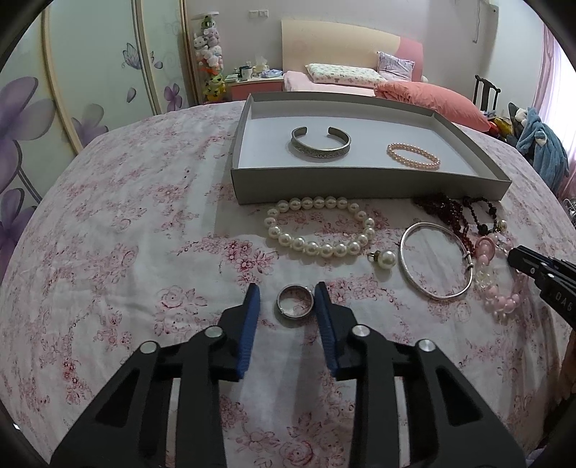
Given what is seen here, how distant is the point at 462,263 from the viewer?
0.139m

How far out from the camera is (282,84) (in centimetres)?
156.7

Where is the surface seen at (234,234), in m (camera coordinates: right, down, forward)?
(-0.038, 0.000, 0.157)

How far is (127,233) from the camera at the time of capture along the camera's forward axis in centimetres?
15.7

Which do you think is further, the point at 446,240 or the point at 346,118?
the point at 346,118

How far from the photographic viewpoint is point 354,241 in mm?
144

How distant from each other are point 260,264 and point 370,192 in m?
0.105

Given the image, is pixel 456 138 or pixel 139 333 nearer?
pixel 139 333

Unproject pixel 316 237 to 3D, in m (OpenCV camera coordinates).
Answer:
(0.021, 0.002, 0.156)

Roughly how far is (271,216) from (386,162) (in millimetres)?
148

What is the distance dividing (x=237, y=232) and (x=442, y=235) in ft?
0.553

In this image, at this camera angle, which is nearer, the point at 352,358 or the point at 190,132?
the point at 352,358

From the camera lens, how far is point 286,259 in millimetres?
144

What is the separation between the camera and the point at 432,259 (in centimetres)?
14.2

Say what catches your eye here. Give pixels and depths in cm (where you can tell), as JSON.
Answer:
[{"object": "small peach bead bracelet", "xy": [414, 156]}, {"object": "silver cuff", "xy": [320, 144]}, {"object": "white pearl bracelet", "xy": [320, 227]}, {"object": "grey tray", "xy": [324, 187], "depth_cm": 16.6}, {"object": "bed", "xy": [359, 79], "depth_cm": 140.9}, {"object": "pink bead necklace", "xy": [500, 284]}]

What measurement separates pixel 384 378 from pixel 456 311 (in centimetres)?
10.9

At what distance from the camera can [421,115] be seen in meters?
0.299

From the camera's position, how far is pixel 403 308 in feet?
0.396
